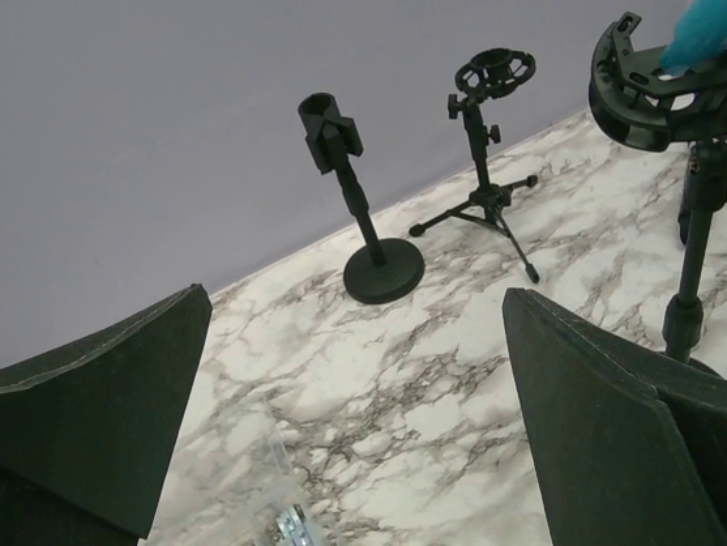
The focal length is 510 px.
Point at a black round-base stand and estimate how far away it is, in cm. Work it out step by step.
Pixel: (372, 284)
Opposite edges: (345, 287), (421, 257)
Size in the image = sqrt((421 - 345)**2 + (287 - 257)**2) = 82 px
Physical size ~ 10.7 cm
Distance = focal length * physical size / size in the image = 510 * 10.7 / 82 = 66.5 cm
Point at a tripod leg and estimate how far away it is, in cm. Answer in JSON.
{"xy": [497, 213], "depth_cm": 65.5}
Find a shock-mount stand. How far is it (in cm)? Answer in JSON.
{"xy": [491, 76], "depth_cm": 60.6}
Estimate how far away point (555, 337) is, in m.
0.106
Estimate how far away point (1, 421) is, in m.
0.070
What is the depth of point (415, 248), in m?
0.684
